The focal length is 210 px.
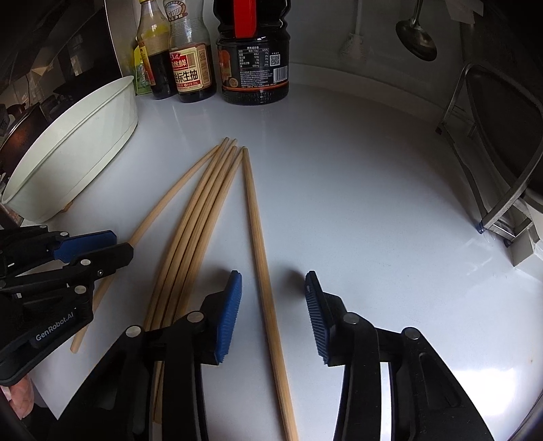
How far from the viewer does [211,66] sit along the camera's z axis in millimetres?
240

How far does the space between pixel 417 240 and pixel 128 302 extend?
0.228m

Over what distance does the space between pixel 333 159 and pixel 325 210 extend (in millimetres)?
66

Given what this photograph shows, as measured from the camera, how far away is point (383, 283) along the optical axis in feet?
0.412

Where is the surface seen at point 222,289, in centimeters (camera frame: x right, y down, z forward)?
(-3.2, 3.7, 12.5)

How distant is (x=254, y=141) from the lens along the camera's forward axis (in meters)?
0.205

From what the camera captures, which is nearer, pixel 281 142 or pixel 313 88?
pixel 281 142

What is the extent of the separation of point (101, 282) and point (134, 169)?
0.431 ft

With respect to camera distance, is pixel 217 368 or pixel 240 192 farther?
pixel 240 192

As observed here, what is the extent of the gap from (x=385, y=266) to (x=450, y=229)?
9.7 cm

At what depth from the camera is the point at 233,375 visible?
97mm

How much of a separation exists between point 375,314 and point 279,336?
6.3cm

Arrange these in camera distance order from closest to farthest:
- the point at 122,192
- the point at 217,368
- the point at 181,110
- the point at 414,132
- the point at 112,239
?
the point at 217,368 → the point at 112,239 → the point at 122,192 → the point at 414,132 → the point at 181,110

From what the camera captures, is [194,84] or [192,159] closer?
[192,159]

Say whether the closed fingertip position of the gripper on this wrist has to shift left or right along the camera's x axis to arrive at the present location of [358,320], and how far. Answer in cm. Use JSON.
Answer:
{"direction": "right", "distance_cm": 3.4}

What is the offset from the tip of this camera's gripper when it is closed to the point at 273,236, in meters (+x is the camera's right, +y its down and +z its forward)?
(-0.001, -0.032, 0.016)

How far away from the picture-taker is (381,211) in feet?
0.515

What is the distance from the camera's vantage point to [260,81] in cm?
22.2

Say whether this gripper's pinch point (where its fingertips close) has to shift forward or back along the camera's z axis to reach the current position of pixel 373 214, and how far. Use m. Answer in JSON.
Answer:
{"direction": "forward", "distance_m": 0.026}

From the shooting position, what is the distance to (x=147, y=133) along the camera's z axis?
233 millimetres

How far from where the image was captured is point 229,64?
0.665 feet

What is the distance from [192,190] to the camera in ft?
0.555

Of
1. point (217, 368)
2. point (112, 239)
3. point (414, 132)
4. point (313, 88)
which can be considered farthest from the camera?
point (313, 88)

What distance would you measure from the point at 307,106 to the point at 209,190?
0.647 ft

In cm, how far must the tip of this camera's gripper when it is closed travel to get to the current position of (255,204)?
6.5

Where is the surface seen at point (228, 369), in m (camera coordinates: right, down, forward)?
(-0.026, 0.080, 0.099)

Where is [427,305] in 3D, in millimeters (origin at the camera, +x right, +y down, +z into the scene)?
(112, 54, 114)
